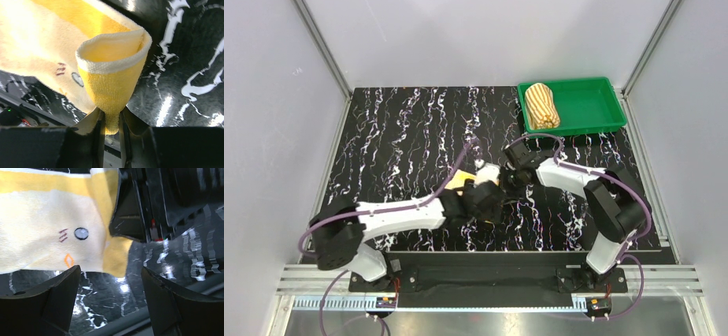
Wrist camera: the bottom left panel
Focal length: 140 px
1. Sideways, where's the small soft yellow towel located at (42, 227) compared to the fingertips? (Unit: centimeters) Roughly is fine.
It's 10 centimeters to the left.
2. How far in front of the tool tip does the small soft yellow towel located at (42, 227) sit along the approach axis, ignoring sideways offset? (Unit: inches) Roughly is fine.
3 inches more.
